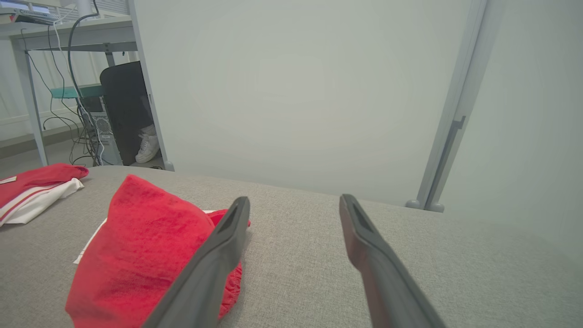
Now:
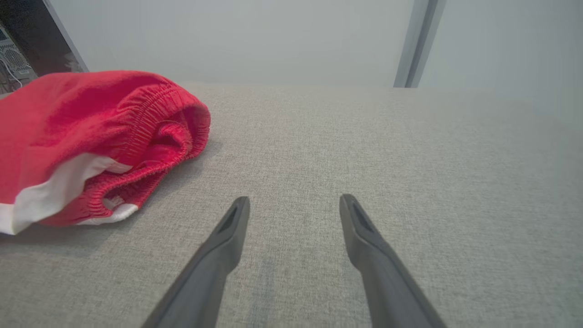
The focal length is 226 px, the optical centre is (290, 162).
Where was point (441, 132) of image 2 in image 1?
[463, 267]
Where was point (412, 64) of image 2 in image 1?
[435, 182]
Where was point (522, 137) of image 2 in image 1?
[532, 279]
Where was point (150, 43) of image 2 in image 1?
[218, 137]
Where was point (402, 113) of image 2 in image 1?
[430, 243]
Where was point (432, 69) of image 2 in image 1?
[454, 187]
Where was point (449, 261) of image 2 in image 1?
out of view
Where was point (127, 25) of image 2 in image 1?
[205, 123]
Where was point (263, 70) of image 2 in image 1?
[305, 170]
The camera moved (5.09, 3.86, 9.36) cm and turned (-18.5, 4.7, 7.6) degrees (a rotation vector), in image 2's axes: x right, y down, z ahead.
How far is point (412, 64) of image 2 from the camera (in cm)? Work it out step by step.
In image 1: (435, 182)
Lens distortion: small
Without the rotation = (435, 182) rotated by (18.5, -4.7, -7.6) degrees = (411, 91)
Disparity in y = 91 − 64 = 27 px
Pixels from centre = 91 − 162 = -71 px
Depth = (focal length × move down − pixels from centre × move ahead) ÷ disparity = (226 × 3.86 − (-71) × 9.36) ÷ 27 = (872.36 − (-664.56)) ÷ 27 = 1536.92 ÷ 27 = 56.9 cm
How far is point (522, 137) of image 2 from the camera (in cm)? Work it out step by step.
In image 1: (532, 279)
Lens distortion: too large to triangulate
Depth by eye ≈ 22.9 cm
